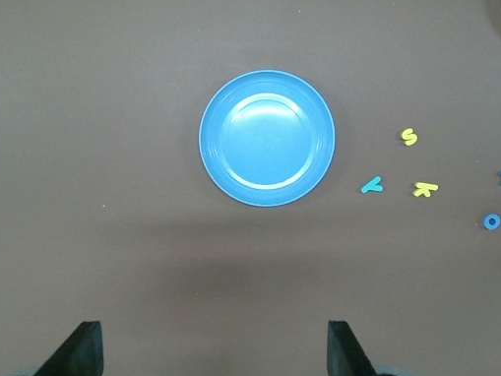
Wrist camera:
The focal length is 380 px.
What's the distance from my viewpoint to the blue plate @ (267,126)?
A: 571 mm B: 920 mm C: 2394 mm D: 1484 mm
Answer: A
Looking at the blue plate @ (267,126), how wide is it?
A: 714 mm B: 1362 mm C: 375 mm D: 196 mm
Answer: D
